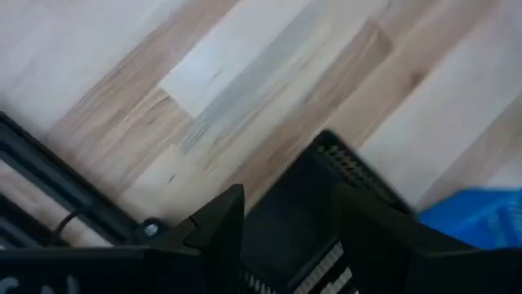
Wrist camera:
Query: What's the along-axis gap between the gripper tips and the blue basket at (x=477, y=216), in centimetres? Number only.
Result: 10.7
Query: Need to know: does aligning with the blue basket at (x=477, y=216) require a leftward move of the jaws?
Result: nope
